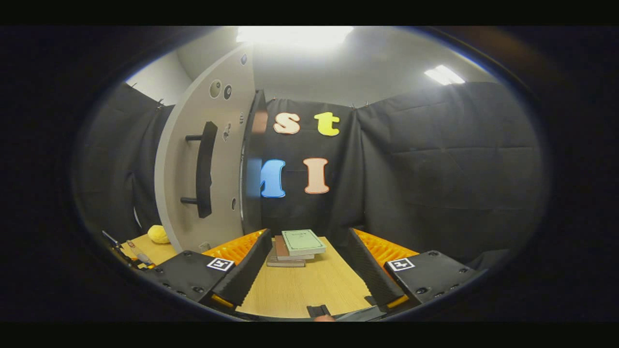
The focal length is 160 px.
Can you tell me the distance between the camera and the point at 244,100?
0.367 m

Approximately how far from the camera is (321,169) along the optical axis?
1009 millimetres

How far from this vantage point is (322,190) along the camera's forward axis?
1.012 metres

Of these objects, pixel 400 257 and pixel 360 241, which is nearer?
pixel 400 257

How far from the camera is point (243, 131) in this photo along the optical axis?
0.425 m

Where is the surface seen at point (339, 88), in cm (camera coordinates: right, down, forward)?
(31.8, -103.0, 113.7)

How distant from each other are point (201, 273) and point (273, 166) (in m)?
0.932

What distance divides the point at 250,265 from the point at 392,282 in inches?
3.64

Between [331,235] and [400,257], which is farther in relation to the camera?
[331,235]

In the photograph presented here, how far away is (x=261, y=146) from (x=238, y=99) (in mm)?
341

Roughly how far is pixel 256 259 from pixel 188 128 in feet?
0.673

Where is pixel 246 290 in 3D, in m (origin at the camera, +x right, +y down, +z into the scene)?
(-0.039, 0.077, 0.080)

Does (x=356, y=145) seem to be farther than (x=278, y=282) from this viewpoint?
Yes

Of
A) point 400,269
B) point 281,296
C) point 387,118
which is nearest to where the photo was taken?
point 400,269

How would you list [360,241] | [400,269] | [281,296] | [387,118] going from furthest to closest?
[387,118] > [281,296] > [360,241] > [400,269]

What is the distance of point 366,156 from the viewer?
95.7 cm

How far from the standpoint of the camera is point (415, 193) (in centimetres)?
68.2

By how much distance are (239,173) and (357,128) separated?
90.5 cm

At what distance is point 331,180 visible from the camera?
1.024m

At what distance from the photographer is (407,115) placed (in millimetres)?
676

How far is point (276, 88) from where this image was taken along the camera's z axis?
3.404 ft

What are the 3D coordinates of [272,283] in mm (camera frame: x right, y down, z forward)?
(-97, 327, 398)

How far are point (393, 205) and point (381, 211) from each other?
9.3 centimetres
